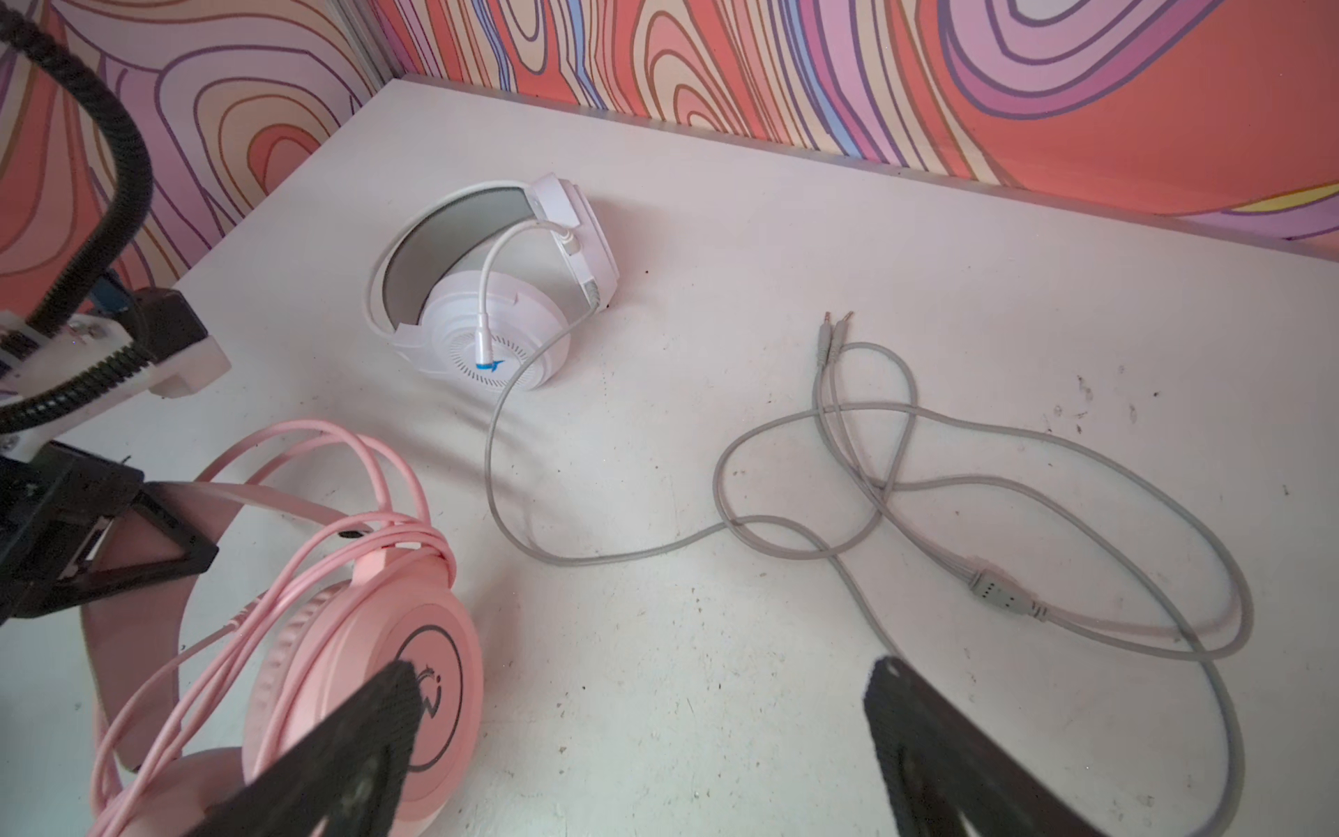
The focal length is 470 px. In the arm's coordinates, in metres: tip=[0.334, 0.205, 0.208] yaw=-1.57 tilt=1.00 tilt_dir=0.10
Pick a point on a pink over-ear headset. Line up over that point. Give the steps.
Pink over-ear headset: at (392, 614)
Spot straight below the gripper: (692, 698)
Error right in the image: about -0.121 m
Error up in the image: about 0.029 m
Image right, in the arm's axes = (cos(yaw), sin(yaw)) = (cos(-1.57), sin(-1.57)) = (0.001, -1.000)
Image up, in the arm's axes = (-sin(yaw), cos(yaw)) = (1.000, 0.001)
Move = error right * image right + error up * image up = -0.121 * (0.001, -1.000) + 0.029 * (1.000, 0.001) = (0.029, 0.121) m
Target = tip + move = (0.334, 0.205) + (0.029, 0.121) = (0.363, 0.326) m
Length of the move = sqrt(0.029^2 + 0.121^2) = 0.124 m
Lined up before the move (within 0.02 m)? 0.124 >= 0.02, so no
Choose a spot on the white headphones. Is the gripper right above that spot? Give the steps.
White headphones: at (471, 321)
Spot straight below the gripper: (692, 698)
Error right in the image: about -0.122 m
Error up in the image: about 0.193 m
Image right, in the arm's axes = (cos(yaw), sin(yaw)) = (cos(-1.57), sin(-1.57)) = (0.001, -1.000)
Image up, in the arm's axes = (-sin(yaw), cos(yaw)) = (1.000, 0.001)
Move = error right * image right + error up * image up = -0.122 * (0.001, -1.000) + 0.193 * (1.000, 0.001) = (0.193, 0.122) m
Target = tip + move = (0.334, 0.205) + (0.193, 0.122) = (0.527, 0.327) m
Length of the move = sqrt(0.193^2 + 0.122^2) = 0.228 m
Lined up (within 0.02 m)? 0.228 >= 0.02, so no
